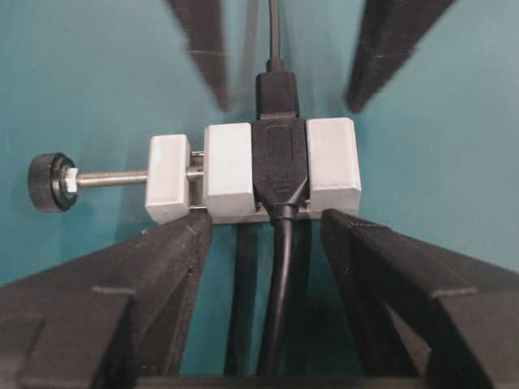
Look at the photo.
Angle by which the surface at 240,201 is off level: 86°
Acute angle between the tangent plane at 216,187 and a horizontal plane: 1°
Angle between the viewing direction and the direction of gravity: 25°
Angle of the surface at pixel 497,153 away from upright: 90°
